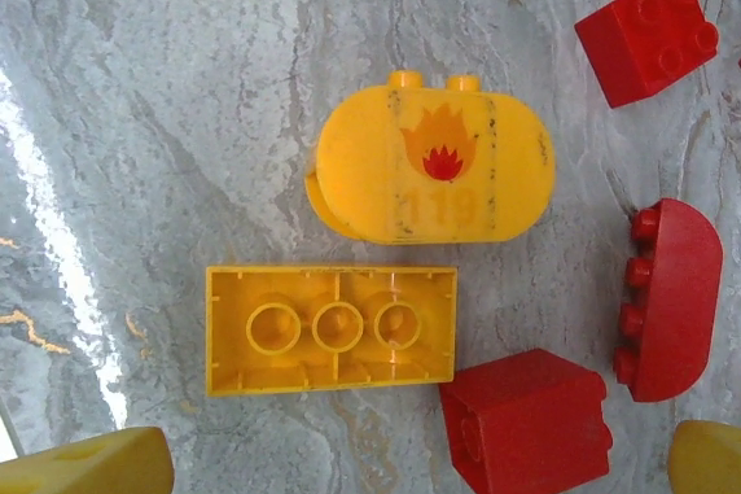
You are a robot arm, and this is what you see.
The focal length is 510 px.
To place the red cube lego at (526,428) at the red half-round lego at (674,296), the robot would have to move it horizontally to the right in the image.
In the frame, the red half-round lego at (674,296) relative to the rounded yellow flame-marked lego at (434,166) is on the right.
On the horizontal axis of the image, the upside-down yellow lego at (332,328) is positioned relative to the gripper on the left.
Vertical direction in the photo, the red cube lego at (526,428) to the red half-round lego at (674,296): up.
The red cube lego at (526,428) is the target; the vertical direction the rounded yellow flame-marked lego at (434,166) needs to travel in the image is down.
